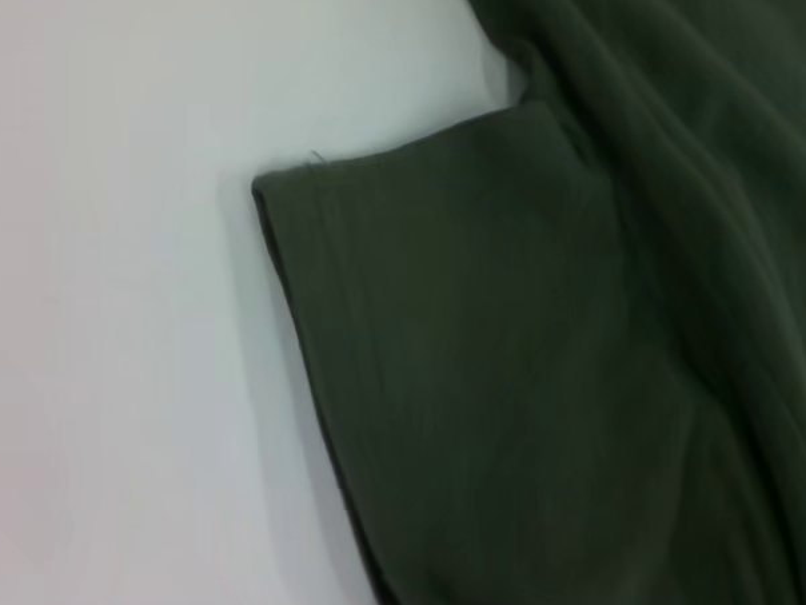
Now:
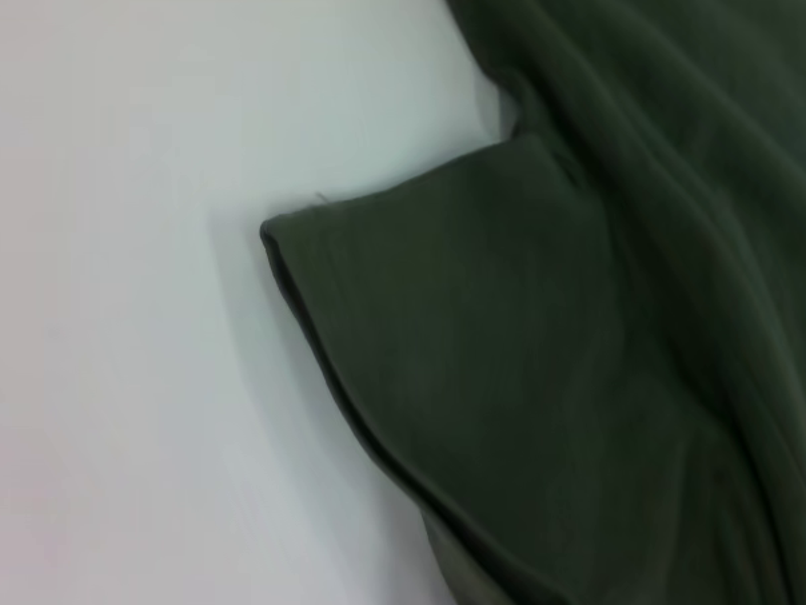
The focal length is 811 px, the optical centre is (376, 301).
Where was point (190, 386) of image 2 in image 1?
[186, 355]
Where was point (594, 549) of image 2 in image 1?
[598, 526]
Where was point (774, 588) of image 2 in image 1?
[779, 567]
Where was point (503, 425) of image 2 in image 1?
[507, 399]
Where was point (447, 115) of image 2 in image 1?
[452, 82]
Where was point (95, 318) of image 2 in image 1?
[88, 284]
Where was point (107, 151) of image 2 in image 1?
[101, 112]
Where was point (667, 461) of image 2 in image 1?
[673, 438]
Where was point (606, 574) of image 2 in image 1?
[610, 552]
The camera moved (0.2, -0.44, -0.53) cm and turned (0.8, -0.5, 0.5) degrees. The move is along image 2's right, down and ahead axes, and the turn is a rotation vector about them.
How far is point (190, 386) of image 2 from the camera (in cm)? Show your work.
Match in image 1: (186, 355)
Lens distortion: small
Corrected for the turn = (186, 355) rotated by (-0.8, 0.5, -0.5) degrees = (194, 368)
Parallax in y = 368 - 386 = -18 px
Pixels from centre = 368 - 301 = 67 px
Depth = (focal length · move down - pixels from centre · move ahead) / parallax = (811 · (-0.44) - 67 · (-0.53)) / (-18) = (-356.84 - (-35.51)) / (-18) = -321.33 / (-18) = 17.9 cm
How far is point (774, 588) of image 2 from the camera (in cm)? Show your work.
Match in image 1: (779, 567)
Lens distortion: small
Corrected for the turn = (779, 567) rotated by (-0.8, 0.5, -0.5) degrees = (792, 577)
Parallax in x = 792 - 774 = 18 px
Pixels from centre = 792 - 376 = 416 px
Depth = (focal length · move right - pixels from centre · move ahead) / parallax = (811 · 0.2 - 416 · (-0.53)) / 18 = (162.2 - (-220.48)) / 18 = 382.68 / 18 = 21.3 cm
